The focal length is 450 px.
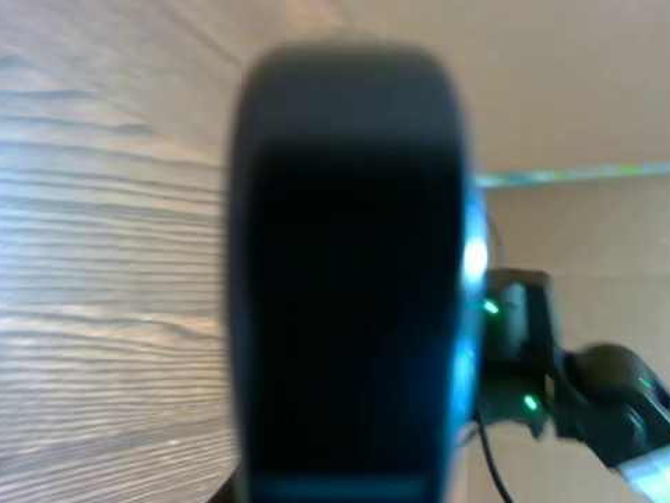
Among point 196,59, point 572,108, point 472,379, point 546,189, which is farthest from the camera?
point 546,189

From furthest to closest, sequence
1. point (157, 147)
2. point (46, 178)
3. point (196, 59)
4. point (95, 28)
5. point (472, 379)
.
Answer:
point (472, 379)
point (196, 59)
point (157, 147)
point (95, 28)
point (46, 178)

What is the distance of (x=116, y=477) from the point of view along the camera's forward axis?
0.863 ft

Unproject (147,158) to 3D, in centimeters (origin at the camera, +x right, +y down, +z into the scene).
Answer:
(-12.1, -6.0, 29.0)

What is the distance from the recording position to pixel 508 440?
3.289 feet

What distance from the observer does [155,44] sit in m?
0.298

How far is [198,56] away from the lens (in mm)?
332

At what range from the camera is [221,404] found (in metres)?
0.342

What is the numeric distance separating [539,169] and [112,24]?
0.958m

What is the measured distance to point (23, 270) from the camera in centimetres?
22.3

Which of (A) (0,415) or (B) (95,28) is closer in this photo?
(A) (0,415)

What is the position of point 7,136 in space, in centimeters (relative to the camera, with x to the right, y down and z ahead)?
(-16.0, -5.6, 21.8)

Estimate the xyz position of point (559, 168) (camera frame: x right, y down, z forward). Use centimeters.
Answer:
(49.6, -18.4, 100.2)

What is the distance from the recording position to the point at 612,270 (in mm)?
969

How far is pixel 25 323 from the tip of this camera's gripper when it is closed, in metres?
0.199

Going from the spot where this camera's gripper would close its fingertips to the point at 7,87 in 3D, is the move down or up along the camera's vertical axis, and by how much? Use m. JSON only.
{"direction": "up", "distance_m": 0.114}

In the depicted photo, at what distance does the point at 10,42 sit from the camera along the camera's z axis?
0.221 meters

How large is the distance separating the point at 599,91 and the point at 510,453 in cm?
75.4

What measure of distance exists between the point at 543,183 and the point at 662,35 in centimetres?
53.2

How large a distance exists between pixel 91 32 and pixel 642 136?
90.2 cm

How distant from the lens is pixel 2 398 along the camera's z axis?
8.36 inches

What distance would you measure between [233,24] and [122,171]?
17.1 centimetres

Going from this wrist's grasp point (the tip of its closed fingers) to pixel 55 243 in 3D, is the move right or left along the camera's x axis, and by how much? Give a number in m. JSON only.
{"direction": "left", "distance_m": 0.146}

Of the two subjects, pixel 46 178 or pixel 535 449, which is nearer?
pixel 46 178

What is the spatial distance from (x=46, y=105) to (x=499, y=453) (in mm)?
1066

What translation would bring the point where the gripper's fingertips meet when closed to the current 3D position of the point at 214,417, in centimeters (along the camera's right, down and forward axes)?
(-8.8, 8.9, 24.0)
